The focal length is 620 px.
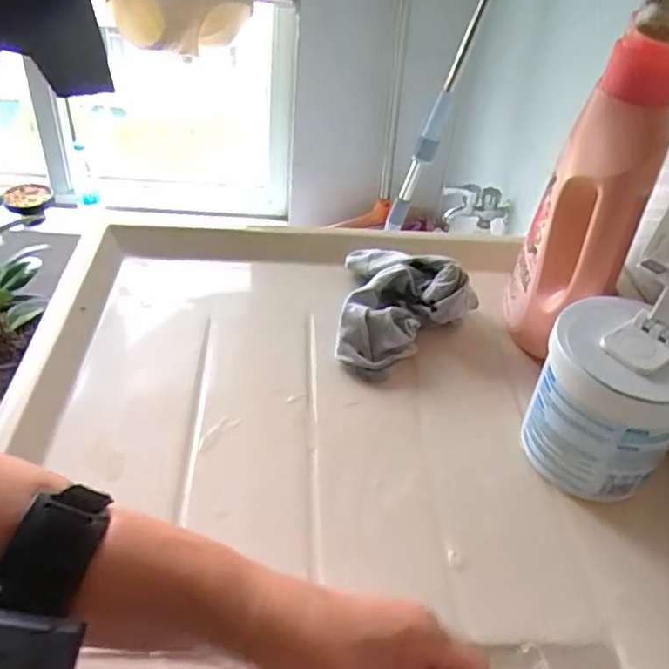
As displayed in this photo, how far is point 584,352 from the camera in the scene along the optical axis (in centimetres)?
43.8

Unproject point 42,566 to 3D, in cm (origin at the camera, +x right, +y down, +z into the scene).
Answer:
(-13.4, 10.6, 28.9)

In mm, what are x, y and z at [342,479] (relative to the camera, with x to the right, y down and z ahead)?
(7, 116, 499)

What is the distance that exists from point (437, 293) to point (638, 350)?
0.20m

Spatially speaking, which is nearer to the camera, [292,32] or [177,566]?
[177,566]

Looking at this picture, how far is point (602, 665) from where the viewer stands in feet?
1.33

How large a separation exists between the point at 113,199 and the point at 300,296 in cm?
137.6

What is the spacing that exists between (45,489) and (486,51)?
113.4 centimetres

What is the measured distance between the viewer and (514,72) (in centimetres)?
122.4

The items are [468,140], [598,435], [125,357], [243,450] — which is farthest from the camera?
[468,140]

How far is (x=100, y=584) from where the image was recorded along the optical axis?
29.3cm

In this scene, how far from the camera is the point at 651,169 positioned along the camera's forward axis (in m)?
0.47

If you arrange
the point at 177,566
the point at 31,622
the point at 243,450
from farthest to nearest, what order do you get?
the point at 243,450
the point at 177,566
the point at 31,622

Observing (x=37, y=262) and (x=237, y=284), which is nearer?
(x=237, y=284)

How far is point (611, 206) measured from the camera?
477 millimetres

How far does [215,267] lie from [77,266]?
5.55 inches

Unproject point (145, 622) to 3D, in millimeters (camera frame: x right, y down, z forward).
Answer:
(-88, 134, 295)

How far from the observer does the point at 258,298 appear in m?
0.67

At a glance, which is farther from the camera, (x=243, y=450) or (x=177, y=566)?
(x=243, y=450)

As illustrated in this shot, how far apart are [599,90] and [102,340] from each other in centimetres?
50.8

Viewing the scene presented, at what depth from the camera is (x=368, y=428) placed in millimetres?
534

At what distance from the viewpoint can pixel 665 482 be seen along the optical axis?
48.3 centimetres

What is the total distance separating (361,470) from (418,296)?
0.20 meters
